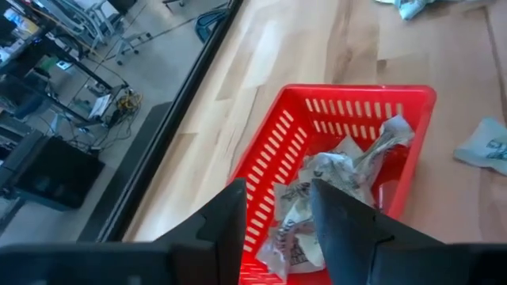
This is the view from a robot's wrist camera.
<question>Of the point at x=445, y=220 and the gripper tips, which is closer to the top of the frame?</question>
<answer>the gripper tips</answer>
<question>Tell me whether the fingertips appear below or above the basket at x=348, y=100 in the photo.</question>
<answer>below</answer>
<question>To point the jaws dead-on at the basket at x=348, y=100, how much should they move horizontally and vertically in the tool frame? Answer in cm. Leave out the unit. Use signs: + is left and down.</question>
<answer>(-5.8, -2.2)</answer>
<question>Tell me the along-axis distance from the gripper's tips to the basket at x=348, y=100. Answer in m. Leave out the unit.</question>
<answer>0.092</answer>
